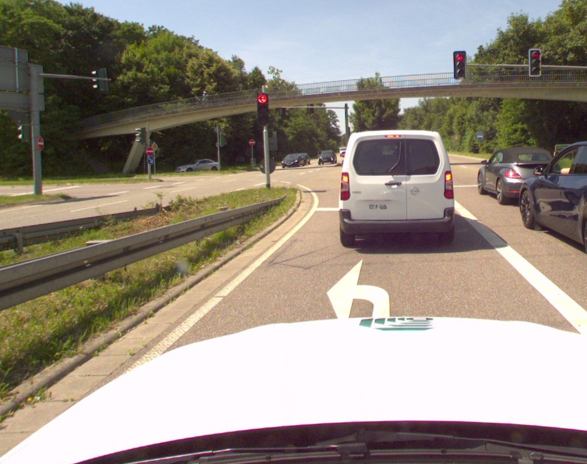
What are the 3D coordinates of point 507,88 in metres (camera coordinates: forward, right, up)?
(31.25, 16.34, 10.64)

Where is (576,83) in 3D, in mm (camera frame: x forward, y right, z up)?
(27996, 20194, 10107)

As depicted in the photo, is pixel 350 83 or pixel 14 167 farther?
pixel 14 167

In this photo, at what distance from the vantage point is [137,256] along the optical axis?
216 inches

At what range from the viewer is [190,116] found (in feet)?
152

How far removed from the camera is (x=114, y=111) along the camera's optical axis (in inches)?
2290

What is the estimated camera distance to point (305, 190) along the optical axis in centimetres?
1722

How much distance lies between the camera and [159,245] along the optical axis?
606cm

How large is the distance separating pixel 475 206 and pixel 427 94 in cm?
2648

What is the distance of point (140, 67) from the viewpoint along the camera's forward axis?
55.3 meters

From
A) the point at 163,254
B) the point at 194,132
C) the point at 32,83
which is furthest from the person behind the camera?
the point at 194,132

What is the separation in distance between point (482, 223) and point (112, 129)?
49331 mm

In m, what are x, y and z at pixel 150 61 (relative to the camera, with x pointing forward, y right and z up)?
(59.37, -17.54, 21.30)

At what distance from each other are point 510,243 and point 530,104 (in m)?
36.2

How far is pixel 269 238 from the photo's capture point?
27.1 feet

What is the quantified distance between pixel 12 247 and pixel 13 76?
16834mm

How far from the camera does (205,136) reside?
187 ft

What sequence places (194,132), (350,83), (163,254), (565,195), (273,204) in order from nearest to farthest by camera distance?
(565,195) < (163,254) < (273,204) < (350,83) < (194,132)

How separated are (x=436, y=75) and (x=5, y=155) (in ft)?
136

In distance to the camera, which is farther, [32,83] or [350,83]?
[350,83]

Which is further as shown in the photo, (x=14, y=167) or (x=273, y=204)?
(x=14, y=167)

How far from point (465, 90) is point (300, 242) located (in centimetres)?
3045

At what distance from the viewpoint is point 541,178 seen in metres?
6.95
